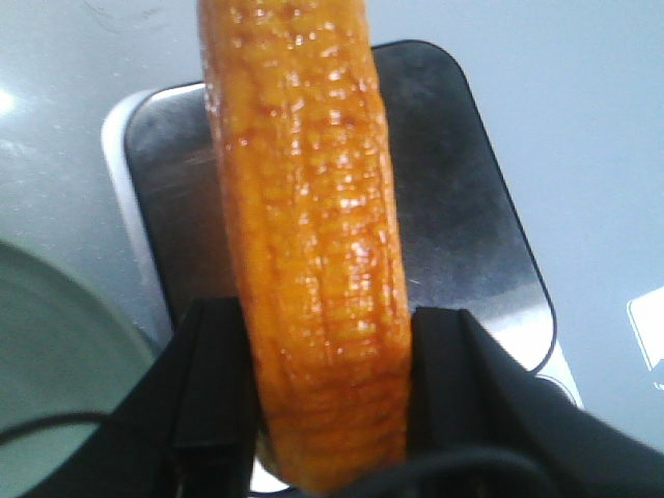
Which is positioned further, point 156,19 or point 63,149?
point 156,19

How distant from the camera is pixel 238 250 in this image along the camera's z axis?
0.095 m

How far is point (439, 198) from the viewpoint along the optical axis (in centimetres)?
19.7

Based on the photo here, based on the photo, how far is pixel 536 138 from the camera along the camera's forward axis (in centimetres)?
26.4

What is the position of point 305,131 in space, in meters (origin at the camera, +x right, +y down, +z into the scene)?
(-0.005, -0.017, 0.091)

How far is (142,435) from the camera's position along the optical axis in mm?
75

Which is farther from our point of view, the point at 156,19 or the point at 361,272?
the point at 156,19

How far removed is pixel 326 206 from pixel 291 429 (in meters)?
0.042

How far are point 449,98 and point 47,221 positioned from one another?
0.164m

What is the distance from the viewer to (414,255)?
0.189 metres

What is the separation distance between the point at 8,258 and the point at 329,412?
0.135m

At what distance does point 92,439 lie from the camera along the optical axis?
73 millimetres

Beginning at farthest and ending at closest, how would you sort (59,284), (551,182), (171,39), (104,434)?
1. (551,182)
2. (171,39)
3. (59,284)
4. (104,434)

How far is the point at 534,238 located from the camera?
0.822 ft

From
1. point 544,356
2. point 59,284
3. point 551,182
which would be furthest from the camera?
point 551,182

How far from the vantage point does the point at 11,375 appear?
17.3 cm

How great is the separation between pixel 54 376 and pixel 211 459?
12.7 centimetres

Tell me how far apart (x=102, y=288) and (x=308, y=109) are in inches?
5.46

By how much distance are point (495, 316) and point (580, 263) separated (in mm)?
89

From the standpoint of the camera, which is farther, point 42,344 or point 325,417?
point 42,344

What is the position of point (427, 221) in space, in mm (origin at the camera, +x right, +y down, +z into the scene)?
(36, -2, 193)

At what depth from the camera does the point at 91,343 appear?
0.577 ft

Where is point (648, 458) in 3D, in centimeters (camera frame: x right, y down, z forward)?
(4.0, 2.9, 6.5)
